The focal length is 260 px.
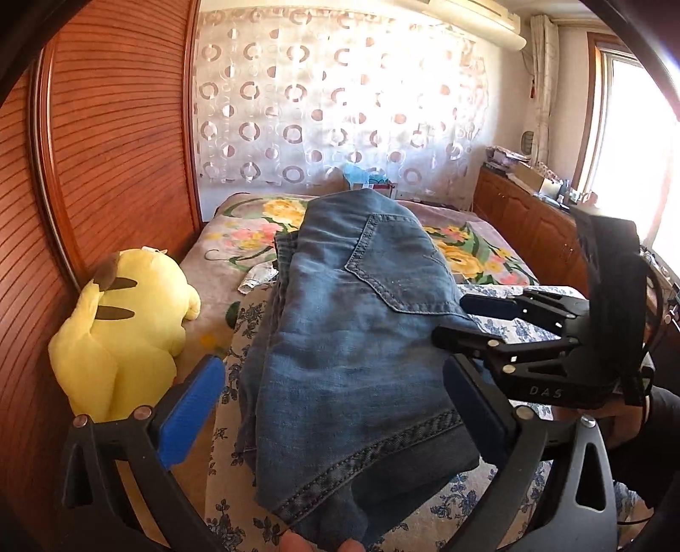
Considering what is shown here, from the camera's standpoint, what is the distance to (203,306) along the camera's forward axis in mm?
543

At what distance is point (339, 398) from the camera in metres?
0.13

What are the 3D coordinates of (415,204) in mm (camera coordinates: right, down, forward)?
(441, -434, 1312)

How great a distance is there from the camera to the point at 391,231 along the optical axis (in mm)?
246

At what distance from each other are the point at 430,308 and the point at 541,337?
0.27 m

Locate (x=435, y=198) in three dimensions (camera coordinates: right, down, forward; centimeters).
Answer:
(83.7, -71.4, 196.1)

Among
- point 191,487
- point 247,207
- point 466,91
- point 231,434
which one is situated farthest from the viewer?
point 466,91

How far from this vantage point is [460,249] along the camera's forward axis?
1.05 metres

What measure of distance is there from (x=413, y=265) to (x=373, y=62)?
6.251 feet

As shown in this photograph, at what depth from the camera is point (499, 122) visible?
154.6 centimetres

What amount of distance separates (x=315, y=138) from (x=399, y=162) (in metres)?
0.65

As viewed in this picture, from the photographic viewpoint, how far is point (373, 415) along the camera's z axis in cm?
11.6

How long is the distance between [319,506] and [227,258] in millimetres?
738

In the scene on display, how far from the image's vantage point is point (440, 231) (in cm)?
116.7

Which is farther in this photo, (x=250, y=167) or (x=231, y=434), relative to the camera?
(x=250, y=167)

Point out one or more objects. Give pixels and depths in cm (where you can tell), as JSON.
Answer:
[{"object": "jeans", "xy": [353, 340], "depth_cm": 15.9}, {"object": "yellow plush", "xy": [123, 327], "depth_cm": 33.3}, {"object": "bed", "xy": [247, 238], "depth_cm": 86.8}, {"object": "ring-patterned curtain", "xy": [340, 98]}, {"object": "wooden wardrobe", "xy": [115, 140]}]

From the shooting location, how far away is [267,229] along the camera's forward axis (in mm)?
959

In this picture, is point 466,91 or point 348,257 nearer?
point 348,257
